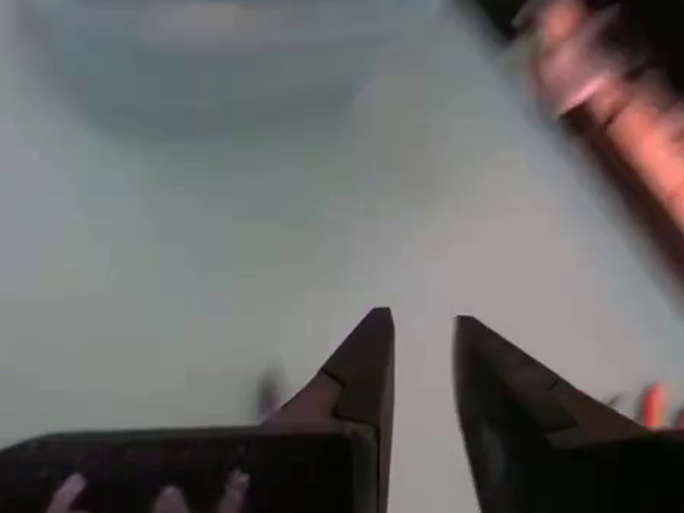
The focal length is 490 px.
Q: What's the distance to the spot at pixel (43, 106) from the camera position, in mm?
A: 186
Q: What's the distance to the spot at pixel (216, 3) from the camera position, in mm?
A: 246
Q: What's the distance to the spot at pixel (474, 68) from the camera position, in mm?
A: 323
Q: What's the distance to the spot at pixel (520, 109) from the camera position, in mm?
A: 326
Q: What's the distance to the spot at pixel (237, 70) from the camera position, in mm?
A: 233
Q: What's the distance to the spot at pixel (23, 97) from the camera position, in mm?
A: 184
